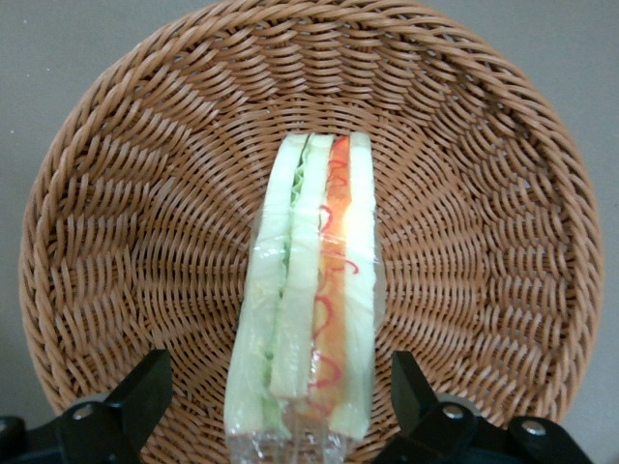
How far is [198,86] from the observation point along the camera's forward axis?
19.7 centimetres

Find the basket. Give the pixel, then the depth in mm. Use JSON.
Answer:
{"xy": [126, 223], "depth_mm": 218}

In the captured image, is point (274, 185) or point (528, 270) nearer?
point (274, 185)

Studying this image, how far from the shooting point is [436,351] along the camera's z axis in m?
0.23

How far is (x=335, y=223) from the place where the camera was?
0.528ft

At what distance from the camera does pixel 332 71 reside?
205mm

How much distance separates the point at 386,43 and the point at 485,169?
0.291 ft

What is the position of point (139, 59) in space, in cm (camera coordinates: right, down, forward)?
(-8.1, -8.4, 17.6)

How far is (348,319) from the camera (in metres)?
0.14

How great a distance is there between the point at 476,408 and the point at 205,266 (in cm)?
18.1

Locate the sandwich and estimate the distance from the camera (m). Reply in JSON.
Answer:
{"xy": [313, 289], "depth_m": 0.141}

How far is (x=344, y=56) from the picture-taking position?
0.20m

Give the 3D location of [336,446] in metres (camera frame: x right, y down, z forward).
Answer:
(0.008, 0.067, 0.119)

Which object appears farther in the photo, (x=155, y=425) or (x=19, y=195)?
(x=19, y=195)

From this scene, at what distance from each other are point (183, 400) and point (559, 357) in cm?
21.6

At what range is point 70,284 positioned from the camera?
0.20 meters

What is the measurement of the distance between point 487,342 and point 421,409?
0.463 feet

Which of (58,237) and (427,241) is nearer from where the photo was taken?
(58,237)

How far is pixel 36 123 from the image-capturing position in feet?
0.75
